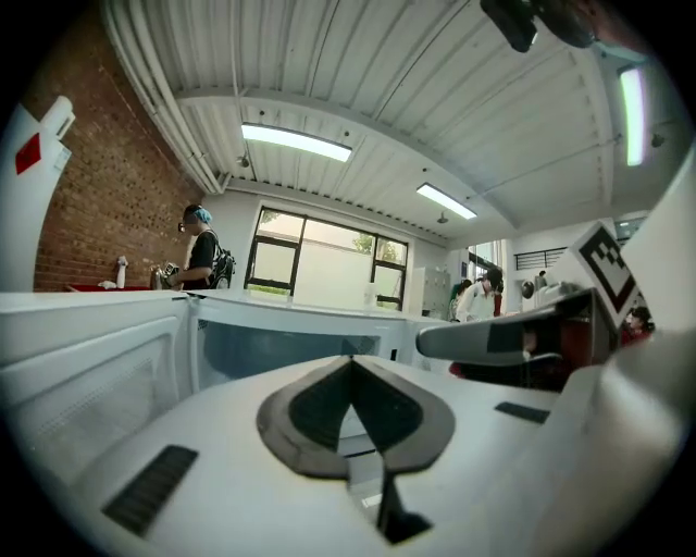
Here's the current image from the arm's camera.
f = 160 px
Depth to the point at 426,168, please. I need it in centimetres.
174.9 centimetres
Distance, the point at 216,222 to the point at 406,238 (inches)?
147.4 inches
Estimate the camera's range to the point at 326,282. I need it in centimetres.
307.2 centimetres
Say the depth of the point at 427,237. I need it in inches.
138.1 inches
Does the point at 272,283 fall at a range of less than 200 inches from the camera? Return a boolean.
true
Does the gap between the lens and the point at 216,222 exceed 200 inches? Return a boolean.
false
